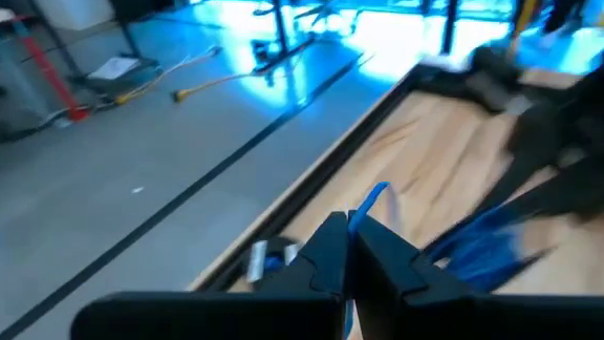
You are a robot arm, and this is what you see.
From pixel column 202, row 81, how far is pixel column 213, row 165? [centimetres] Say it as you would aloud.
one hundred twenty-one centimetres
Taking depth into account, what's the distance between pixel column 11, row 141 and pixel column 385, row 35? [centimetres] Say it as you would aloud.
three hundred eighteen centimetres
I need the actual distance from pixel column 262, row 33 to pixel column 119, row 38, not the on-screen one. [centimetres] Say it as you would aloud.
one hundred sixty-two centimetres
